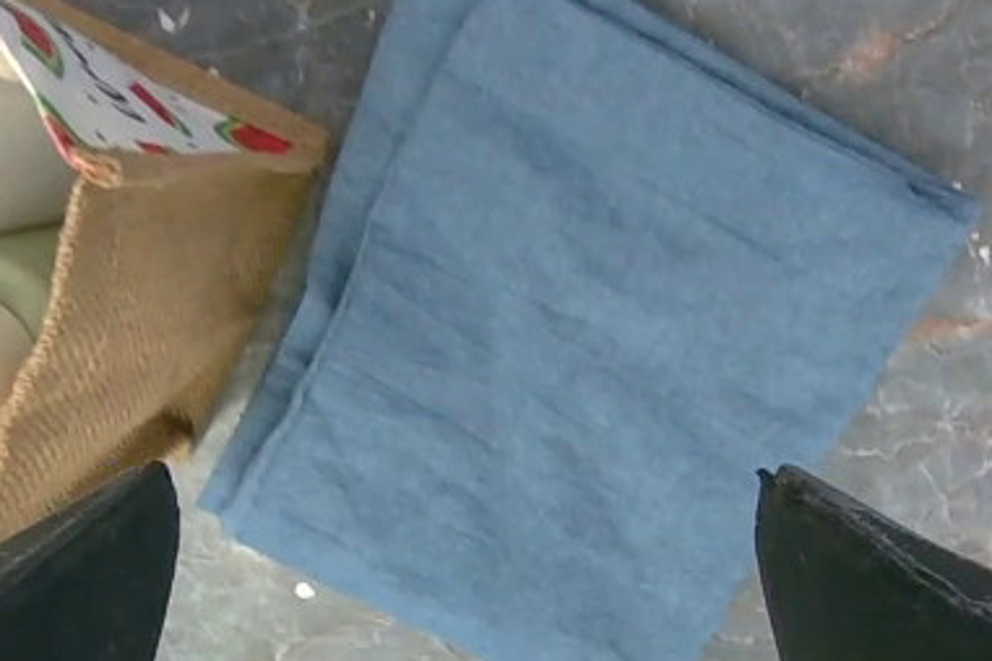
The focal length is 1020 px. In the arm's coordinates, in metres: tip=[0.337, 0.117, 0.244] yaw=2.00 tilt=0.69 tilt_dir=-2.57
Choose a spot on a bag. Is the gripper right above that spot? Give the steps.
Bag: pixel (193, 167)
Where the gripper would land: (535, 311)
Gap right in the picture ≈ -0.087 m
Gap up in the picture ≈ 0.048 m
Picture right, in the arm's axes = (cos(yaw), sin(yaw)) = (cos(2.00), sin(2.00)) = (-0.416, 0.909)
Picture up, in the arm's axes = (-sin(yaw), cos(yaw)) = (-0.909, -0.416)
Move = gap right × picture right + gap up × picture up = -0.087 × (-0.416, 0.909) + 0.048 × (-0.909, -0.416) = (-0.007, -0.099) m
Goal = tip + move = (0.337, 0.117) + (-0.007, -0.099) = (0.330, 0.018) m
Distance to move = √((-0.007)² + (-0.099)²) = 0.099 m
Lined up (within 0.02 m)? 0.099 ≥ 0.02, so no
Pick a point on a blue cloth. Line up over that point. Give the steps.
Blue cloth: pixel (615, 284)
Where the gripper would land: (535, 311)
Gap right in the picture ≈ 0.027 m
Gap up in the picture ≈ 0.009 m
Picture right, in the arm's axes = (cos(yaw), sin(yaw)) = (cos(2.00), sin(2.00)) = (-0.416, 0.909)
Picture up, in the arm's axes = (-sin(yaw), cos(yaw)) = (-0.909, -0.416)
Move = gap right × picture right + gap up × picture up = 0.027 × (-0.416, 0.909) + 0.009 × (-0.909, -0.416) = (-0.019, 0.021) m
Goal = tip + move = (0.337, 0.117) + (-0.019, 0.021) = (0.318, 0.138) m
Distance to move = √((-0.019)² + 0.021²) = 0.028 m
Lined up already (within 0.02 m)? 0.028 ≥ 0.02, so no
